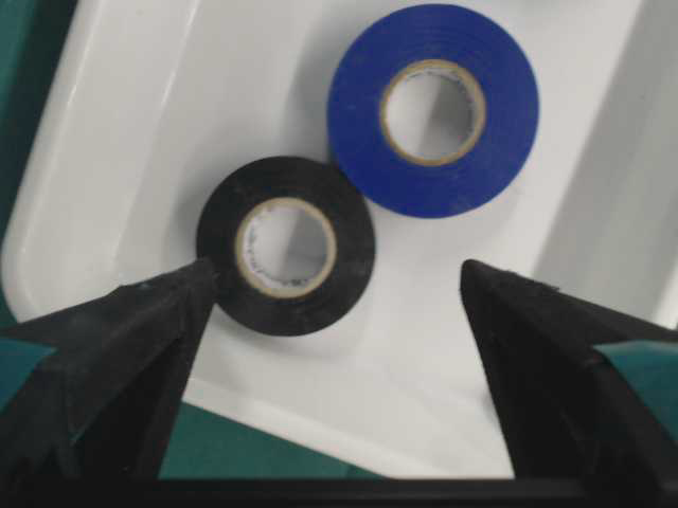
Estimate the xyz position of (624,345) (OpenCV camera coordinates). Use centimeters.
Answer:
(4.5, 1.5, 10.3)

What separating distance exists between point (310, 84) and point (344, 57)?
2.5 centimetres

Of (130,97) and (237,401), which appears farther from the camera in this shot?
(130,97)

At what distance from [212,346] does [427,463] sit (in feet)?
0.30

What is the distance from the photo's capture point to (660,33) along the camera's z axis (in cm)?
24.8

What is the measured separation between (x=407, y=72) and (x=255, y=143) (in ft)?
0.21

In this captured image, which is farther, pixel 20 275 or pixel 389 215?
pixel 389 215

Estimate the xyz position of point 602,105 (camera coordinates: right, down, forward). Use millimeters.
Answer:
(103, -54, 252)

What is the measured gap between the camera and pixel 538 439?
0.417 feet

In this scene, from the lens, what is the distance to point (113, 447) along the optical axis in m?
0.13

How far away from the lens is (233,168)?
0.856 ft

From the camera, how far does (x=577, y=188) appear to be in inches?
10.08

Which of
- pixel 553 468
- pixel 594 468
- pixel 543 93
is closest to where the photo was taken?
pixel 594 468

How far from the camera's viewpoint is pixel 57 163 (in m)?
0.23

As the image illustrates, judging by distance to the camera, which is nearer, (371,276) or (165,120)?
(371,276)

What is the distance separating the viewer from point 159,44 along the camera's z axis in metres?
0.25

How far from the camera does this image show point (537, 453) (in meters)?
0.12

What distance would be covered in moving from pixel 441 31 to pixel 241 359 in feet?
0.46

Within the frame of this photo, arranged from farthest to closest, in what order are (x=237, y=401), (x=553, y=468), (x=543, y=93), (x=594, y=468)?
1. (x=543, y=93)
2. (x=237, y=401)
3. (x=553, y=468)
4. (x=594, y=468)

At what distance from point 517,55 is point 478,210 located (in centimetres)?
5.9

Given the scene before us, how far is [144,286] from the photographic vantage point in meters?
0.14

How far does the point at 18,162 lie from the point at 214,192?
0.277 feet

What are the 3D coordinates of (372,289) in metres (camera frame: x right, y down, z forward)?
(0.017, 0.016, 0.264)
